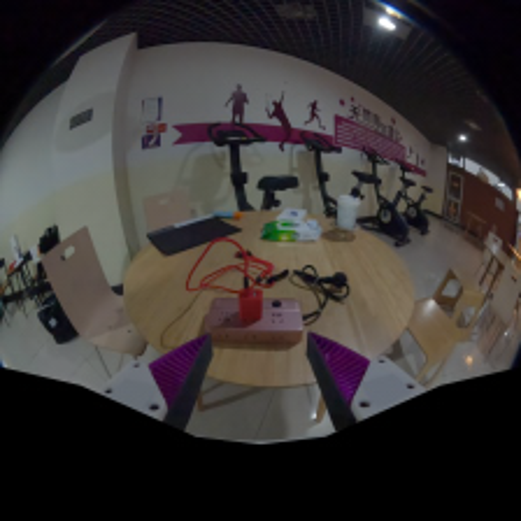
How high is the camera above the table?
278 millimetres
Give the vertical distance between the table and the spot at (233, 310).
30 millimetres
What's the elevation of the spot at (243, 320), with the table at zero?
31 millimetres
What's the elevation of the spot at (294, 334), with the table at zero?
20 millimetres
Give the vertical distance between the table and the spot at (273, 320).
30 millimetres
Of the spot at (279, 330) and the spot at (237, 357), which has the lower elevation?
The spot at (237, 357)
